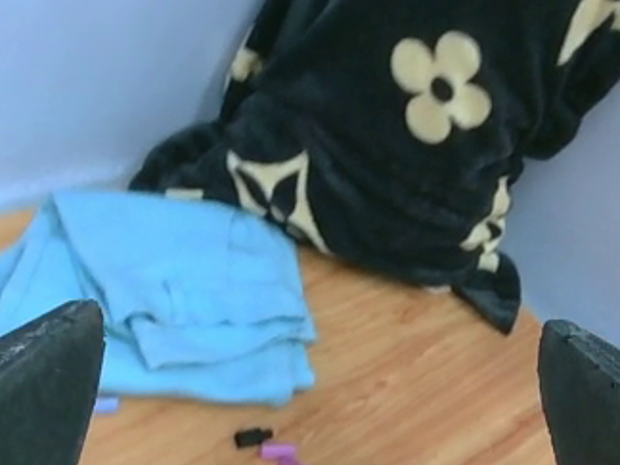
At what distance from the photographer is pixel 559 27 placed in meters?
0.69

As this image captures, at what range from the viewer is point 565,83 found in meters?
0.76

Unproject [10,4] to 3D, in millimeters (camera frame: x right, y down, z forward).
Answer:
(-248, -189, 619)

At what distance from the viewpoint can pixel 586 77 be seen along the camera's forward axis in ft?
2.46

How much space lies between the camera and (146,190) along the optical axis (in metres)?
0.82

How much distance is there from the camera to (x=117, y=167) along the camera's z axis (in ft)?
2.74

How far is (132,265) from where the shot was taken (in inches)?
27.73

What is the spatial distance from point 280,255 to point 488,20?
0.31m

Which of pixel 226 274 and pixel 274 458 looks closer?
pixel 274 458

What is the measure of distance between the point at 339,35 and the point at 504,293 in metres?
0.38

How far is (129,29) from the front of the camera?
2.361 feet

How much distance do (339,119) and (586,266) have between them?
38.4 cm

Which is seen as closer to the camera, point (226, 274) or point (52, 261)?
point (52, 261)

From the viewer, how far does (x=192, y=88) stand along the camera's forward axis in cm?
83.9

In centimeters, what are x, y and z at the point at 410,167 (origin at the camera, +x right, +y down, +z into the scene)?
(10.0, -6.5, 74.4)

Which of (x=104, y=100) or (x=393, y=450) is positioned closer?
(x=393, y=450)

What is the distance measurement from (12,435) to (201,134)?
30.71 inches
